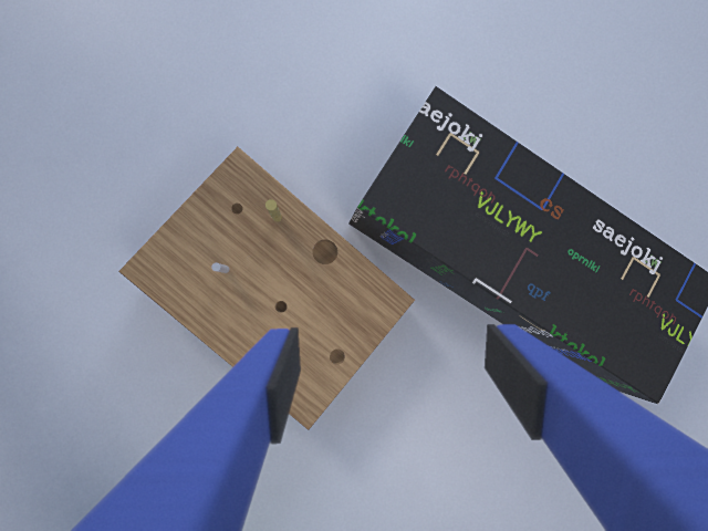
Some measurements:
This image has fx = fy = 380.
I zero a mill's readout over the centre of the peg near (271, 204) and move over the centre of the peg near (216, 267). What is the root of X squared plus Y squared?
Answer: 0.038 meters
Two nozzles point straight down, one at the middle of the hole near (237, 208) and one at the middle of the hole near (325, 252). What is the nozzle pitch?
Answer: 0.052 meters
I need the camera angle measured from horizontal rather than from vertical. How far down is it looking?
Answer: 83°
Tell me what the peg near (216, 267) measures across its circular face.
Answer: 0.004 meters
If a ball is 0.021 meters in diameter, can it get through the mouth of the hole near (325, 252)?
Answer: no
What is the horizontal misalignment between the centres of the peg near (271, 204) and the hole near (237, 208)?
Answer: 0.021 meters
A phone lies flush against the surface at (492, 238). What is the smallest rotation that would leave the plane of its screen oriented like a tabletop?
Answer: 0°
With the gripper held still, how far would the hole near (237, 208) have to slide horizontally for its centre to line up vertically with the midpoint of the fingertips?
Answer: 0.089 meters
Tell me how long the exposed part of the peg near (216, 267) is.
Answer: 0.019 meters
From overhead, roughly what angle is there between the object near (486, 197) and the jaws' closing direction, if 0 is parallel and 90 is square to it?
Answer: 33°
